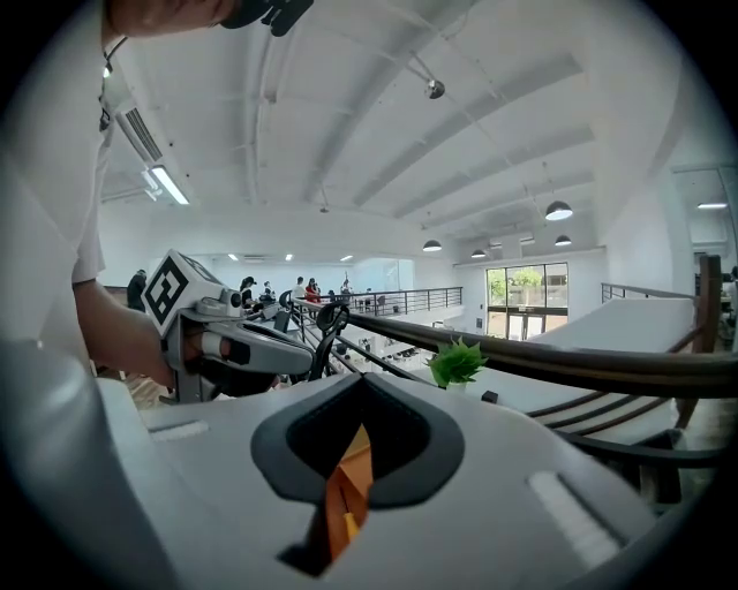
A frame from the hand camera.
**Depth-wise, which is further back, the surface at (x=510, y=349) or the surface at (x=512, y=190)?**
the surface at (x=512, y=190)

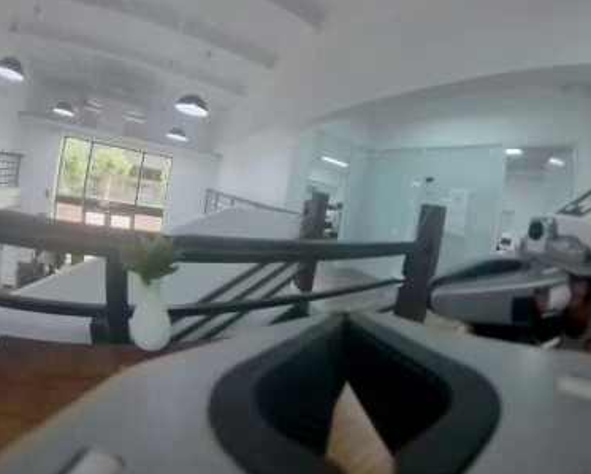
**Depth-wise, which is further back, the surface at (x=154, y=325) or the surface at (x=224, y=276)?**
the surface at (x=224, y=276)

